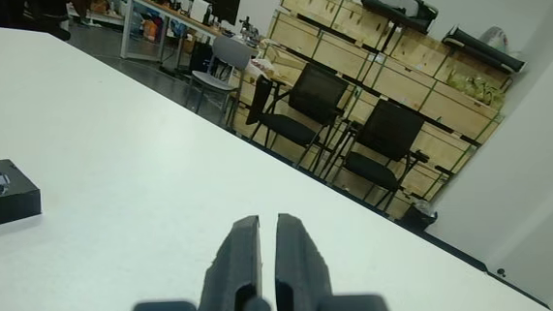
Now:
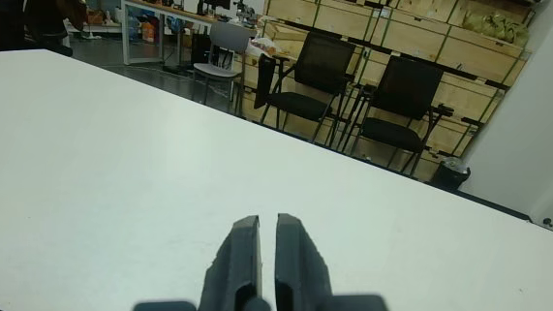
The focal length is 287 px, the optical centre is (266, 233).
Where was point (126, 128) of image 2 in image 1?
[125, 129]
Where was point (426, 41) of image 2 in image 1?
[413, 90]
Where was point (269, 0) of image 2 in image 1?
[274, 25]
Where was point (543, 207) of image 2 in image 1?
[499, 258]
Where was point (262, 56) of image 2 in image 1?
[261, 77]
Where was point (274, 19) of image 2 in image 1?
[276, 44]
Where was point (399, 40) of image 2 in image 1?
[388, 85]
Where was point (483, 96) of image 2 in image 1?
[457, 149]
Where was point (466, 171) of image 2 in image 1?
[433, 215]
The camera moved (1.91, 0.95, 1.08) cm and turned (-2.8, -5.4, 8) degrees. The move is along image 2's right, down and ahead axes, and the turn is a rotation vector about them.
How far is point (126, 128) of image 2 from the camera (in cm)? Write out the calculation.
Match in image 1: (125, 129)
Lens distortion: small
With the camera's turn undone = (125, 129) rotated by (2.8, 5.4, -8) degrees = (142, 136)
Shift in x = 142 - 126 = 16 px
Pixels from centre = 142 - 266 = -124 px
Depth = (focal length * move right - pixels from centre * move ahead) / shift = (287 * 1.91 - (-124) * 1.08) / 16 = (548.17 - (-133.92)) / 16 = 682.09 / 16 = 42.6 cm
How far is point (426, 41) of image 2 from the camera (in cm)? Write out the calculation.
Match in image 1: (413, 90)
Lens distortion: small
With the camera's turn undone = (413, 90) rotated by (2.8, 5.4, -8) degrees = (429, 41)
Shift in x = 429 - 426 = 3 px, too small to triangulate
Estimated depth ≈ 201.3 cm
